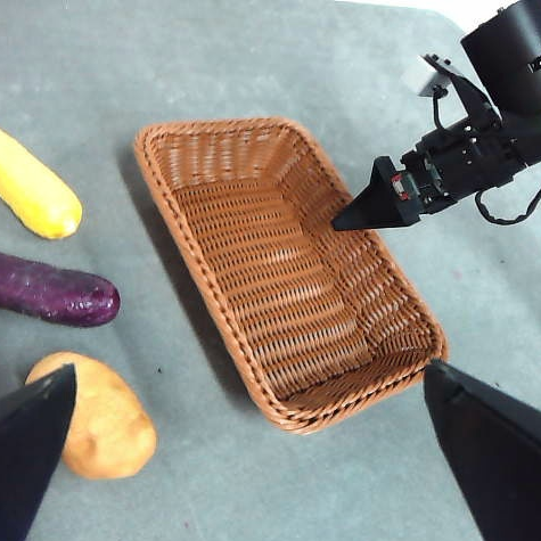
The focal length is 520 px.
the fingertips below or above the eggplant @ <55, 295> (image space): Below
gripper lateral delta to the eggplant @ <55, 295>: Left: 14.2 cm
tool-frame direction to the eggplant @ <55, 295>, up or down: Down
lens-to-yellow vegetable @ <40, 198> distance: 40.9 cm
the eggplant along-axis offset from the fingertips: 22.9 cm
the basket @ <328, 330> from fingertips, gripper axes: Right: 7.1 cm, then down: 14.6 cm, then forward: 31.7 cm
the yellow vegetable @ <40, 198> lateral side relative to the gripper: Left
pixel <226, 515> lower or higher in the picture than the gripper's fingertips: Lower
